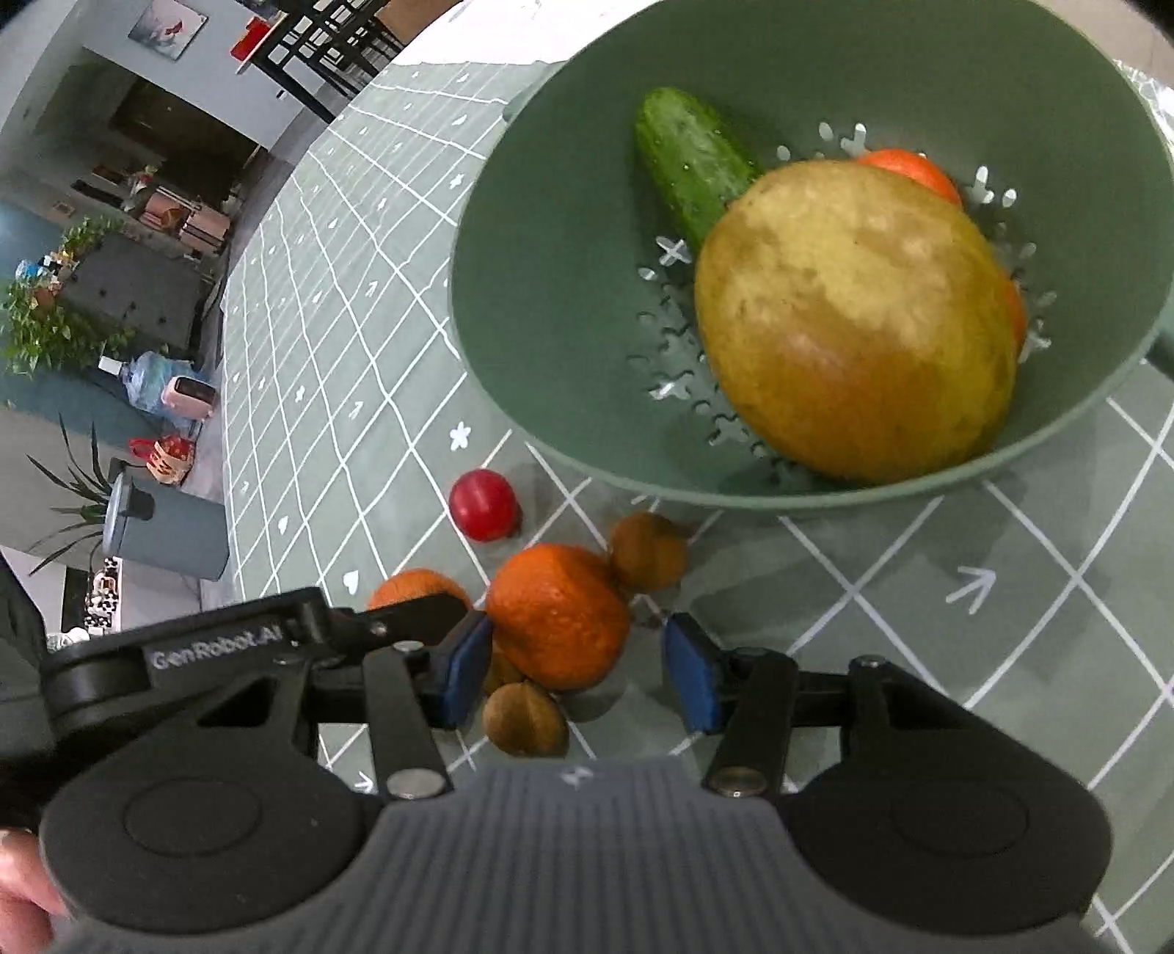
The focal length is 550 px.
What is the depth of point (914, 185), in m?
0.070
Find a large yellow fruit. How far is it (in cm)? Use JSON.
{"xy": [850, 315], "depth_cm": 7.2}
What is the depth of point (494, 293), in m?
0.153
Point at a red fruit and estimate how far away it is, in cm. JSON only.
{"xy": [483, 505], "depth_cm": 20.2}
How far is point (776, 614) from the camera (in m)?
0.149
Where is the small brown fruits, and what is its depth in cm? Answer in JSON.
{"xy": [524, 716], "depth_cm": 16.7}
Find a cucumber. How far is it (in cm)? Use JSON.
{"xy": [690, 162], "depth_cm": 14.9}
